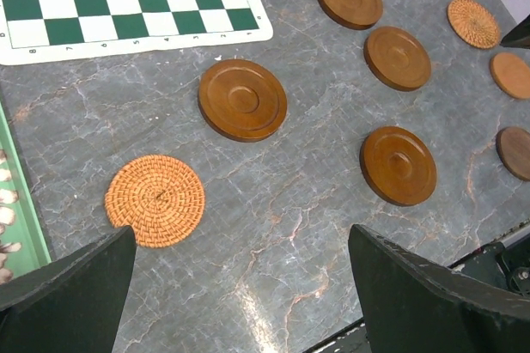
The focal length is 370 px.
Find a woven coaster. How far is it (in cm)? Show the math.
Location: (474, 24)
Opposite edges: (451, 1), (495, 45)
Apparent size = √((495 - 451)² + (45 - 1)²) = 62 px
Actual size ≈ 10.7 cm
Depth = focal length · actual size / apparent size = 370 · 10.7 / 62 = 63.9 cm
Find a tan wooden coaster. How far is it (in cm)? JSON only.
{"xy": [512, 75], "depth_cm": 61.9}
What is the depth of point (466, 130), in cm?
54.8
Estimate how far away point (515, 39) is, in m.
0.499
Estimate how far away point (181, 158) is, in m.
0.407
